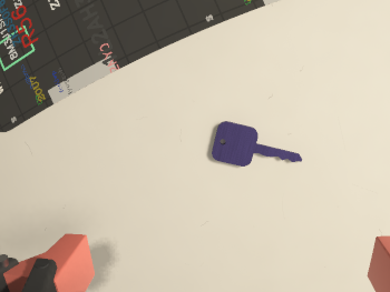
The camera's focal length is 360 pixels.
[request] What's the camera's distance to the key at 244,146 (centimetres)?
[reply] 23 centimetres
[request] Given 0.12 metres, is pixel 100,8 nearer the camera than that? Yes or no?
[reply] no
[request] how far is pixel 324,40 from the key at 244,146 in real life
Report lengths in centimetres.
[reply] 9 centimetres
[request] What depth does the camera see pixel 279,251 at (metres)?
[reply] 0.26 metres
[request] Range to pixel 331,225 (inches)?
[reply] 10 inches
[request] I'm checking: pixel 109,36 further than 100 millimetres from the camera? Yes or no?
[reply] yes
